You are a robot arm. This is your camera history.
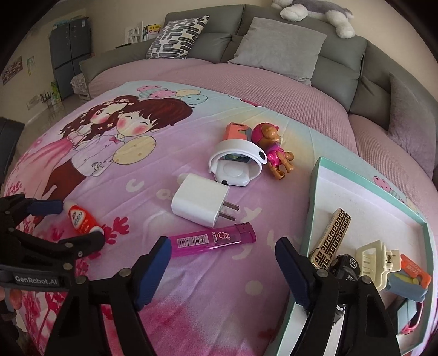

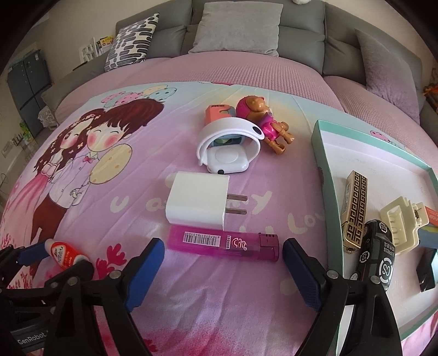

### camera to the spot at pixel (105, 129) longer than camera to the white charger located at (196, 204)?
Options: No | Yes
Yes

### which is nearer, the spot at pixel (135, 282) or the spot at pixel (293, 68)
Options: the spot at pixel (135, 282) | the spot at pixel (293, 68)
the spot at pixel (135, 282)

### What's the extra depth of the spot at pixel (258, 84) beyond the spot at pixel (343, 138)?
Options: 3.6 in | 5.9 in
5.9 in

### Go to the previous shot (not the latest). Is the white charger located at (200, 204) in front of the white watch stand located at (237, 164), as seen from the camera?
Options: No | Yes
Yes

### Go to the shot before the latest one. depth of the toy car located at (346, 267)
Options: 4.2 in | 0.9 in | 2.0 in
4.2 in

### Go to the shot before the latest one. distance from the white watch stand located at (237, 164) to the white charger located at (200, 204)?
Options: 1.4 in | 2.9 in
2.9 in

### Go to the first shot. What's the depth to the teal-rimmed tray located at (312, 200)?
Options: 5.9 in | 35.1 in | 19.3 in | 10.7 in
5.9 in

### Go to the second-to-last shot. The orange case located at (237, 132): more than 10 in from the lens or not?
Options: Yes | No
No

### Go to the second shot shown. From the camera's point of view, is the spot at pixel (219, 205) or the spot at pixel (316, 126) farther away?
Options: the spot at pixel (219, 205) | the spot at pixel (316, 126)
the spot at pixel (316, 126)

